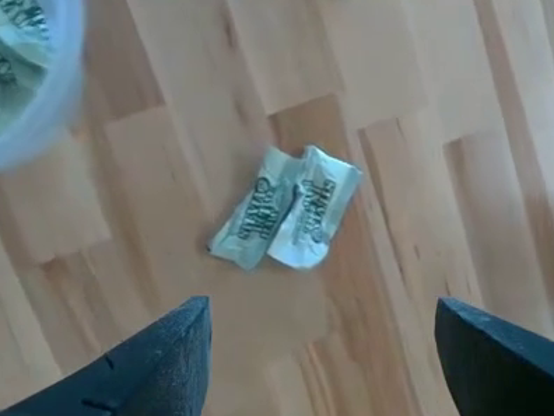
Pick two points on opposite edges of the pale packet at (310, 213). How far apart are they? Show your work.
True size ≈ 6.0 cm
Edges: (287, 265), (335, 158)
Size in the image = √((335 − 287)² + (265 − 158)²) = 117 px
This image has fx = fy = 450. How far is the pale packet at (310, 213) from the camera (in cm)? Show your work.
Distance = focal length × true size ÷ size in the image = 450 × 6.0 ÷ 117 = 23.1 cm
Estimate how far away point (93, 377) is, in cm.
6.7
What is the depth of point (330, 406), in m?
0.247
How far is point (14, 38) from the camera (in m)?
0.181
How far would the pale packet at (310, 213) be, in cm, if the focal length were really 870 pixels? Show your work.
Distance = focal length × true size ÷ size in the image = 870 × 6.0 ÷ 117 = 44.6 cm
